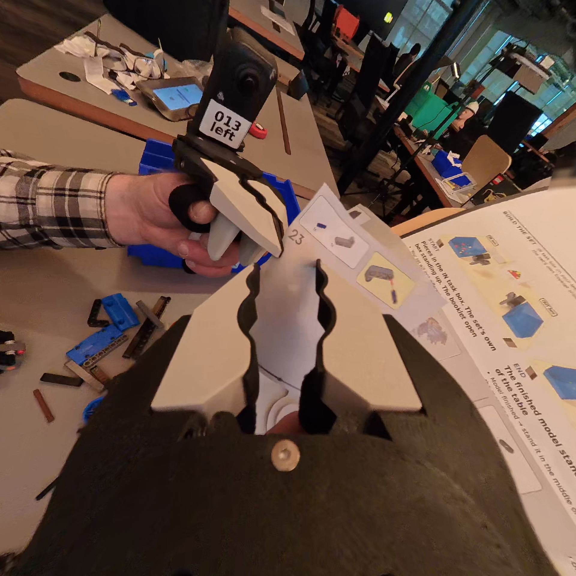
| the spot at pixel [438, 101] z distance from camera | 92.7in. |
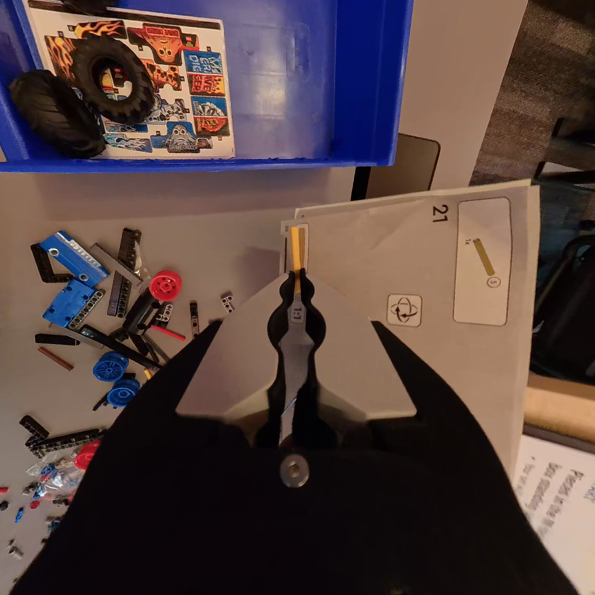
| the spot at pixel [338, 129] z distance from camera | 10.8in. |
